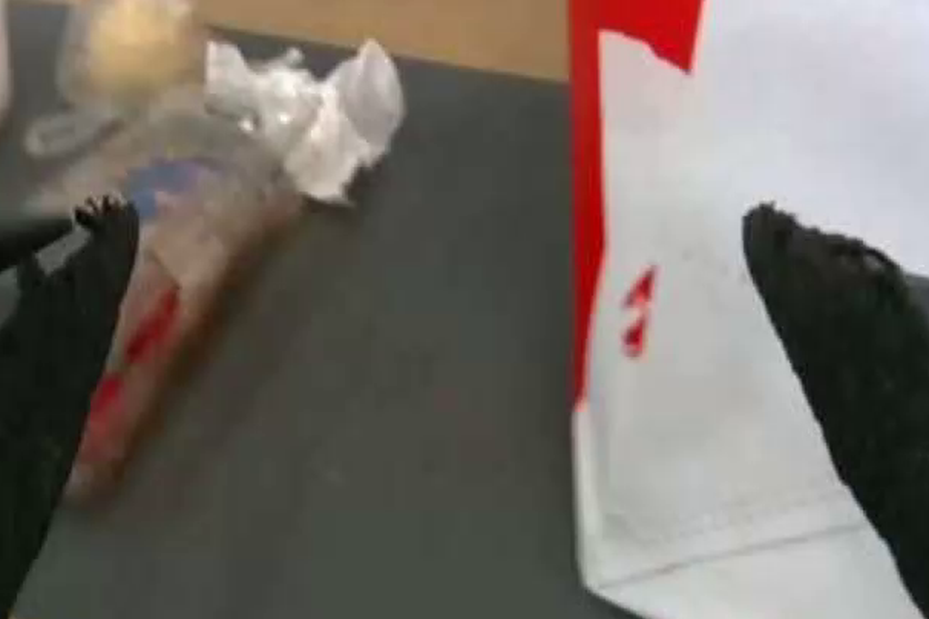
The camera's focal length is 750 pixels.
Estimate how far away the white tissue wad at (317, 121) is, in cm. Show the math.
True size ≈ 9.8 cm
Edge pixels: (243, 122), (401, 121)
Size in the image = √((401 − 243)² + (122 − 121)²) = 158 px
Distance from the camera = focal length × true size ÷ size in the image = 750 × 9.8 ÷ 158 = 46.5 cm
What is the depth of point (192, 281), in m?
0.333
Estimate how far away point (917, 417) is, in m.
0.091
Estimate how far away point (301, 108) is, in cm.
43.4
